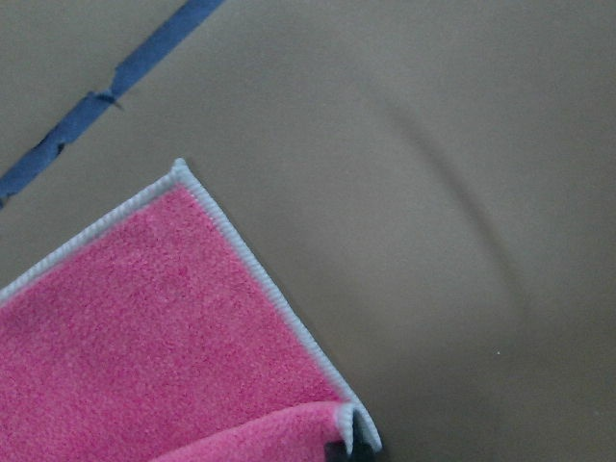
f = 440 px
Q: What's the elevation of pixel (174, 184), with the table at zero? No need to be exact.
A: about 0 centimeters
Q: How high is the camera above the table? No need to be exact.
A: about 19 centimeters
